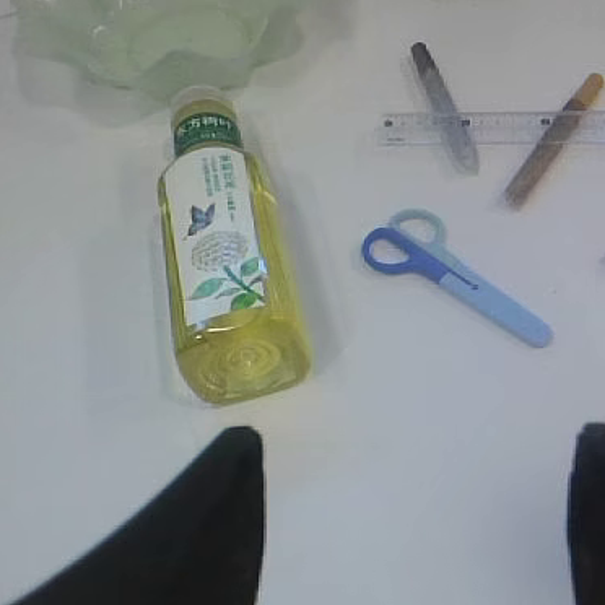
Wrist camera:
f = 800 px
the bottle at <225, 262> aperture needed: 2in
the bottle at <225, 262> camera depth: 15in
